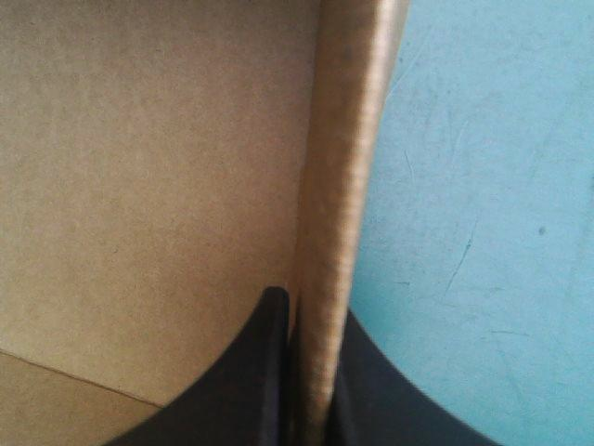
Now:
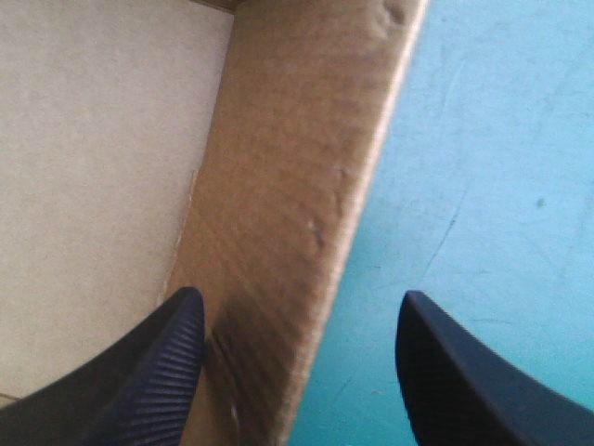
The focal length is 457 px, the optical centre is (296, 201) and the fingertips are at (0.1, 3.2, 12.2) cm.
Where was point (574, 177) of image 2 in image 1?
[568, 209]
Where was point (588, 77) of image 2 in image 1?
[570, 131]
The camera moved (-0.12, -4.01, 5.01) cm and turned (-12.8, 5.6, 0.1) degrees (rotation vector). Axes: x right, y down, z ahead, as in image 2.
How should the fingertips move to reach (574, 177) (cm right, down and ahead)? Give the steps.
In image 1: (568, 209)
Lens distortion: small
Without the rotation = (568, 209) rotated by (12.8, -5.6, -0.1) degrees = (515, 107)
Disparity in y = 107 - 177 = -70 px
Pixels from centre = 107 - 201 = -94 px
Depth = (focal length · move down - pixels from centre · move ahead) / disparity = (457 · (-4.01) - (-94) · 5.01) / (-70) = (-1832.57 - (-470.94)) / (-70) = -1361.63 / (-70) = 19.5 cm
Right of the camera ≈ 11.7 cm
Down from the camera ≈ -1.0 cm
Offset = (right, down, depth) - fingertips = (11.7, -1.0, 19.5) - (0.1, 3.2, 12.2) = (11.6, -4.2, 7.3) cm
Would closing now pinch that exact spot? no
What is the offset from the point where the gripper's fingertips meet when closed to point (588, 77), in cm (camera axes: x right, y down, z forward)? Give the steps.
In image 1: (570, 131)
Lens distortion: small
Without the rotation = (570, 131) rotated by (12.8, -5.6, -0.1) degrees = (526, 27)
Disparity in x = 526 - 588 = -62 px
Pixels from centre = 526 - 296 = 230 px
Depth = (focal length · move right - pixels from centre · move ahead) / disparity = (457 · (-0.12) - 230 · 5.01) / (-62) = (-54.84 - 1152.3) / (-62) = -1207.14 / (-62) = 19.5 cm
Right of the camera = (x - centre x) · depth / focal length = (588 - 296) · 19.5 / 457 = 12.5 cm
Down from the camera = (y - centre y) · depth / focal length = (77 - 201) · 19.5 / 457 = -5.3 cm
Offset = (right, down, depth) - fingertips = (12.5, -5.3, 19.5) - (0.1, 3.2, 12.2) = (12.4, -8.5, 7.3) cm
Would closing now pinch that exact spot? no
